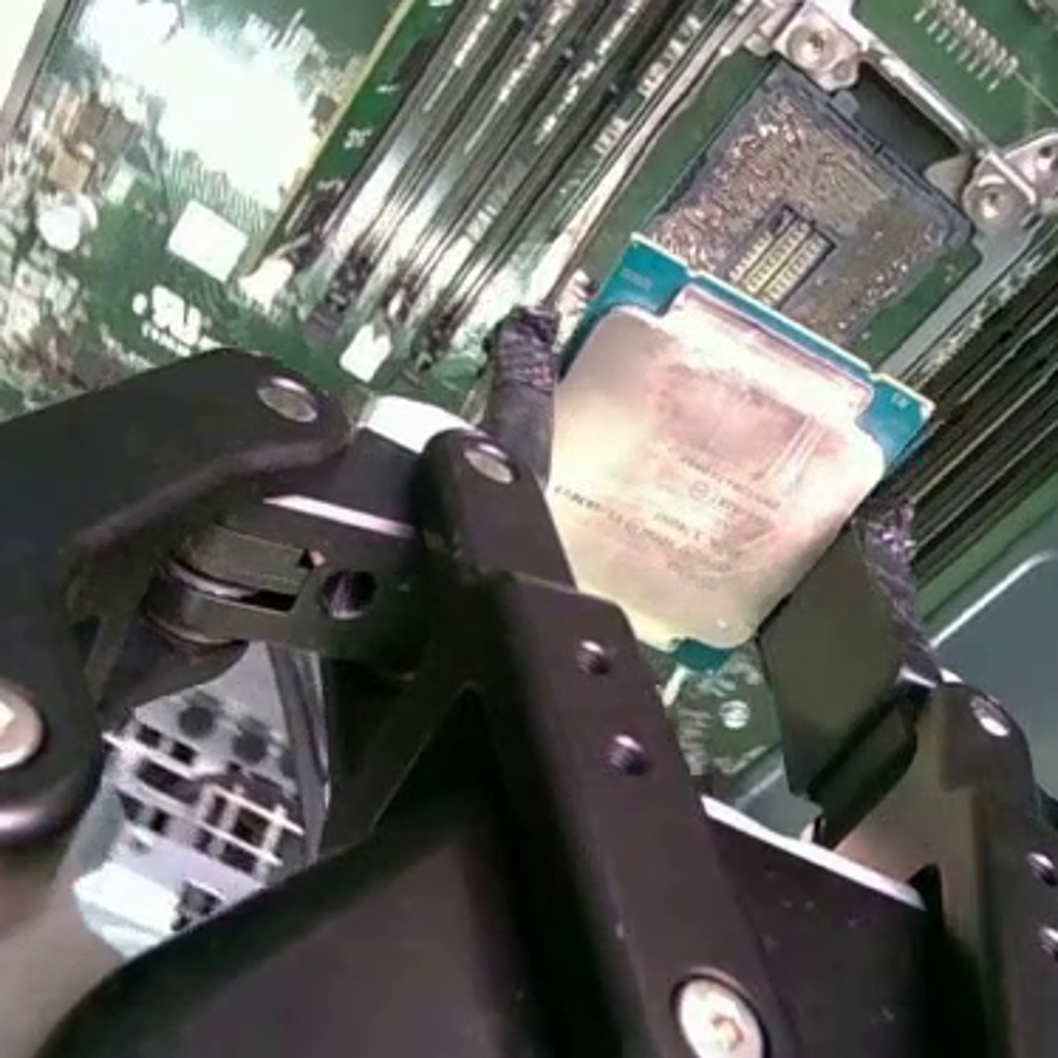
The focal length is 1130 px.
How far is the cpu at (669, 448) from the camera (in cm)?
15.1
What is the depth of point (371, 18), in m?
0.205
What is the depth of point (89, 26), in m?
0.206
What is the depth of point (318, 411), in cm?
10.6
